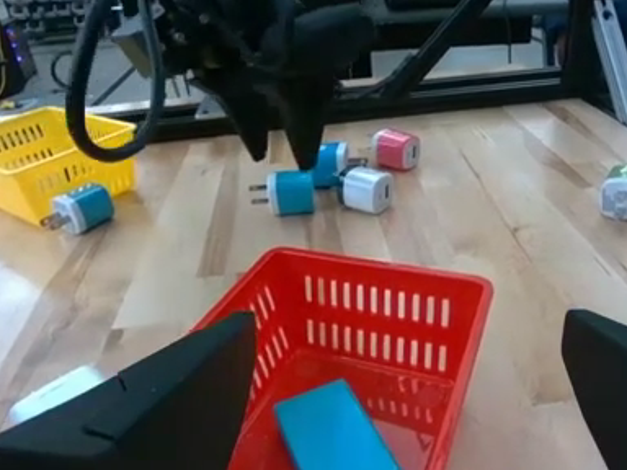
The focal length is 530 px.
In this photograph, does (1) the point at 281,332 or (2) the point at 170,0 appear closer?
(1) the point at 281,332

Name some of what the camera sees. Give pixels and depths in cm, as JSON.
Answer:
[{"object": "teal flat block", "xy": [333, 452], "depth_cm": 20.8}]

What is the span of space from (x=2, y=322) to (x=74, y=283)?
0.048 metres

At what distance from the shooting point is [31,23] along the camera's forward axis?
4.999m

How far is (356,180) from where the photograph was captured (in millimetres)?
404

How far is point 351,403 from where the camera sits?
22.7cm

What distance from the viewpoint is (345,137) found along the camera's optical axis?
0.557m

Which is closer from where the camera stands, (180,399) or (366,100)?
(180,399)

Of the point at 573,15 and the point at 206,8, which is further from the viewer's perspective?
the point at 573,15

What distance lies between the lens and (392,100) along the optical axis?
591 mm

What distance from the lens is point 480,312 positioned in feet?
0.689

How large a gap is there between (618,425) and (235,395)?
0.214ft

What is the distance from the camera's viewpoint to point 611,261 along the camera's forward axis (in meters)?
0.321

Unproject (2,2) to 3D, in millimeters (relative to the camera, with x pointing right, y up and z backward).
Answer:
(-2686, 2023, -4829)

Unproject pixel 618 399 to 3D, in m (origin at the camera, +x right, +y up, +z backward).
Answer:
(0.050, -0.027, -0.082)

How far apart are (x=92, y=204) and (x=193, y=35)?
181 millimetres

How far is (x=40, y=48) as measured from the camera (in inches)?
196.32

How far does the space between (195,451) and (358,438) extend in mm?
146
